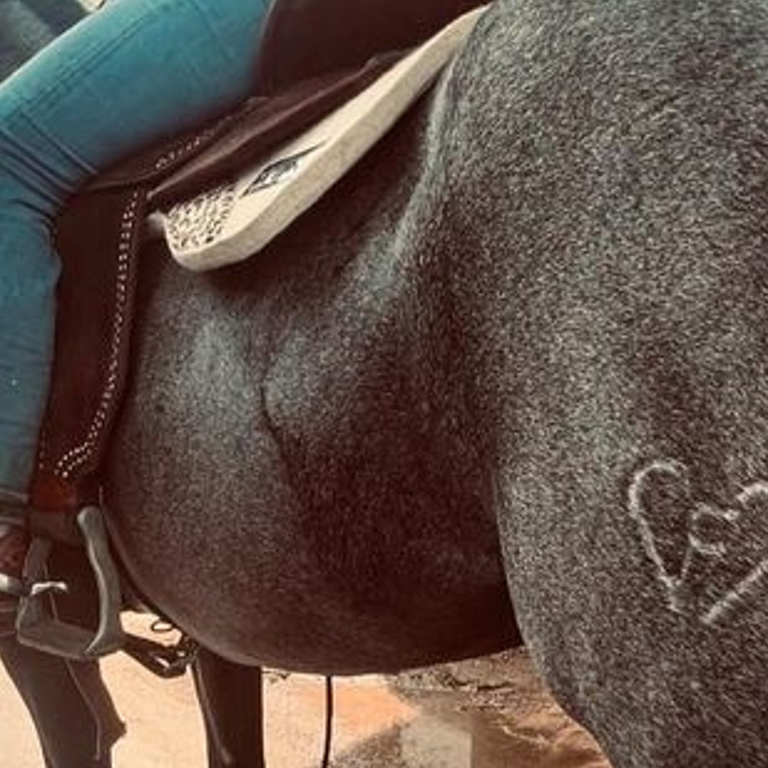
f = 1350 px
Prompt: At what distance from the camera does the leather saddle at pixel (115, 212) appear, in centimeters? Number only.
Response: 106.6

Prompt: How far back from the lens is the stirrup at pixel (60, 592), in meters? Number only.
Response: 1.184

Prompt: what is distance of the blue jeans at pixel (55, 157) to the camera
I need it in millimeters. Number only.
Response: 1057

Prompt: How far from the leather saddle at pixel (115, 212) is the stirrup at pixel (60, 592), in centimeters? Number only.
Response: 33.7

